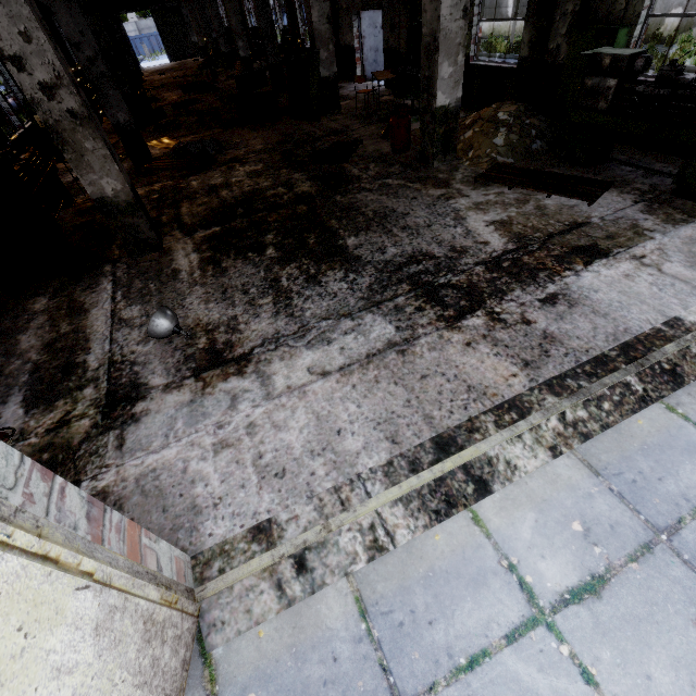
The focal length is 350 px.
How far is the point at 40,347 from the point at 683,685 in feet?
21.7

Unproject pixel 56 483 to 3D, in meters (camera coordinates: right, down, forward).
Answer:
(-1.29, 0.60, 1.54)

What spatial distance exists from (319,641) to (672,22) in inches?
828

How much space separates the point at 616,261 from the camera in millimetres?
4297

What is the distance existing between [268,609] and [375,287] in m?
3.47

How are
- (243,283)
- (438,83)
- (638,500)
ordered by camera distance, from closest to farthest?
(638,500) → (243,283) → (438,83)

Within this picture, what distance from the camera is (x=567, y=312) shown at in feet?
12.4

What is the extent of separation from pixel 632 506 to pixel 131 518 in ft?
12.4

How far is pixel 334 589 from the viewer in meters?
2.37

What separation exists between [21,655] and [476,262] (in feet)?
16.3

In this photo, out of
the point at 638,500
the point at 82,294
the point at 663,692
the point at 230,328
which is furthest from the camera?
the point at 82,294

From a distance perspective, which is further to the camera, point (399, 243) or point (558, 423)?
point (399, 243)

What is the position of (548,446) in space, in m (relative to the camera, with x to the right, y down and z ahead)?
(1.64, 0.80, 2.84)

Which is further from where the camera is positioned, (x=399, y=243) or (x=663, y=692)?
(x=399, y=243)

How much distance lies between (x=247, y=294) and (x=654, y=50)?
53.7 ft

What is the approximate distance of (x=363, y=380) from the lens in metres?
3.48

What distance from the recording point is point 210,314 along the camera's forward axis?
455cm

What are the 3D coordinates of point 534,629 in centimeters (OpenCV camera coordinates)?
(113, 170, 210)

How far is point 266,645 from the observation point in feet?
7.23

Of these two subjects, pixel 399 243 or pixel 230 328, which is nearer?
pixel 230 328

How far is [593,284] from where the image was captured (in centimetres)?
405

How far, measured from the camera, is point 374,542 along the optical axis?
2.51 metres

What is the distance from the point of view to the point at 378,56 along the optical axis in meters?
14.6
